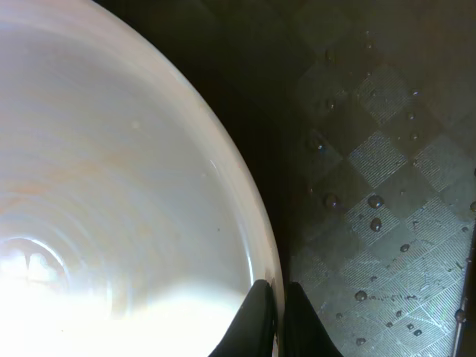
Query: Which way is the plate at <110, 200> from the fingertips, left or right, and how far (cm)? Reply in plain English.
Result: The lateral shift required before the jaws line up with the plate at <110, 200> is 5.3 cm to the left.
Query: Which way is the wet tray at <390, 200> from the fingertips, left or right, and how far (cm)? Reply in plain English.
Result: The lateral shift required before the jaws line up with the wet tray at <390, 200> is 3.3 cm to the right.
Query: Along the gripper frame's vertical axis, how far is the plate at <110, 200> from where the gripper points (cm)? Reply in plain English.
Result: The up/down offset of the plate at <110, 200> from the tool axis, in the gripper's frame, is 2.2 cm up.
Query: How far must the jaws travel forward to reach the level of the plate at <110, 200> (cm)? Reply in plain English.
Result: To be level with the plate at <110, 200>, the gripper must still advance 1.8 cm.
Query: How far must the end effector move forward until its tips are level with the wet tray at <390, 200> (cm)? Reply in plain English.
Result: Measured along the approach axis, the fingertips are short of the wet tray at <390, 200> by 1.3 cm.
Query: Report the wet tray at <390, 200>'s offset above or below the gripper's aim line in the gripper's own frame. Answer in cm. Reply in plain English.
Result: In the gripper's frame, the wet tray at <390, 200> sits relative to its pointing line, up or down, at 2.6 cm up.
